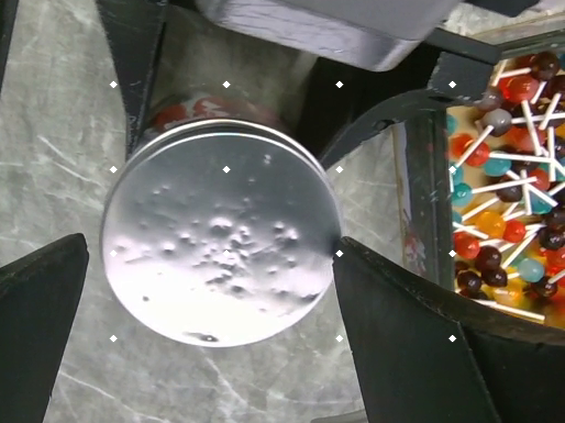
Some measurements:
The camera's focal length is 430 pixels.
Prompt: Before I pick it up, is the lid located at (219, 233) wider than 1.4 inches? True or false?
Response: True.

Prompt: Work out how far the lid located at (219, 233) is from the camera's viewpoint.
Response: Around 5.7 inches.

